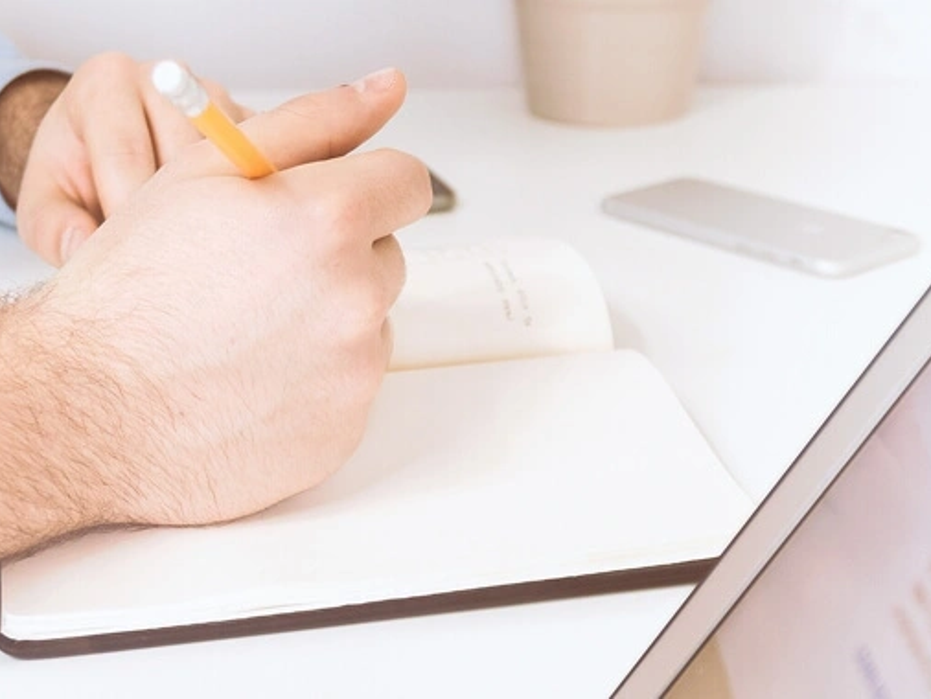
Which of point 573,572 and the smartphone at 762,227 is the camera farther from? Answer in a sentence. Of point 573,572 and the smartphone at 762,227, the one sitting further away is the smartphone at 762,227.
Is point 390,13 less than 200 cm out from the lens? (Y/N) Y.
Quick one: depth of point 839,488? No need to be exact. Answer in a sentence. Seen from the camera, point 839,488 lies at a depth of 29 cm.
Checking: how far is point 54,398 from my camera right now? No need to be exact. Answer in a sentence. Point 54,398 sits 40 cm from the camera.
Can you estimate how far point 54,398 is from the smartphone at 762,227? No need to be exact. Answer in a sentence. The direct distance between the smartphone at 762,227 and point 54,398 works out to 32 cm.
